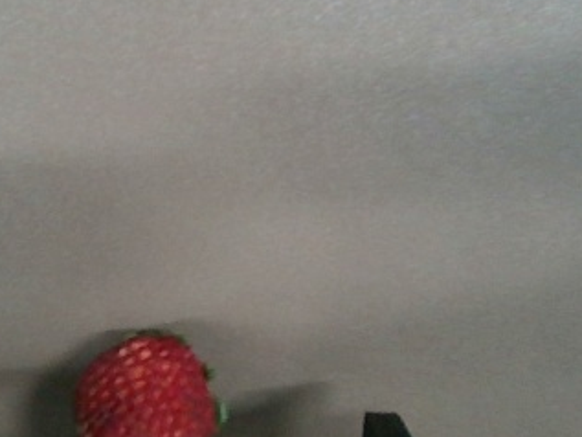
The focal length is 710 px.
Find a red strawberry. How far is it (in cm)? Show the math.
Position in the image: (149, 414)
Edge pixels: (75, 416), (213, 397)
Apparent size = √((213 - 75)² + (416 - 397)²) = 139 px
Actual size ≈ 2.8 cm
Depth = focal length × actual size / apparent size = 710 × 2.8 / 139 = 14.3 cm
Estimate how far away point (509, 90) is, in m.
0.159
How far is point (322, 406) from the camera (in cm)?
16.8
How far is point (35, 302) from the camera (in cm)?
16.1
